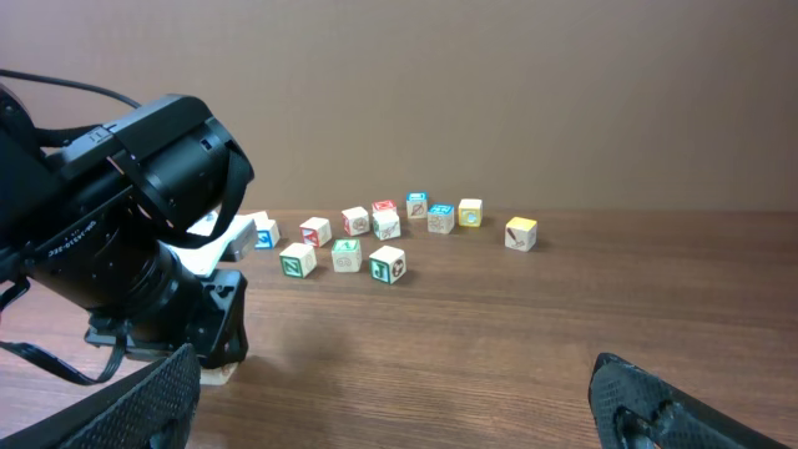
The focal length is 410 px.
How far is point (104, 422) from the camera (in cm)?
6.5
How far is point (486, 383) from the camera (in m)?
0.32
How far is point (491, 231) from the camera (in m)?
0.56
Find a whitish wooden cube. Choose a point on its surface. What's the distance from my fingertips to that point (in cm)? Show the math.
Where the fingertips would meet: at (394, 371), depth ≈ 9.5 cm
Whitish wooden cube: at (387, 260), depth ≈ 45.6 cm
Forward = object depth − fingertip depth = 45.6 − 9.5 = 36.1 cm
Right of the fingertips ≈ -0.9 cm
Down from the fingertips ≈ 0.7 cm
Total distance = √(forward² + right² + down²) = √(36.1² + (-0.9)² + 0.7²) = 36.1 cm
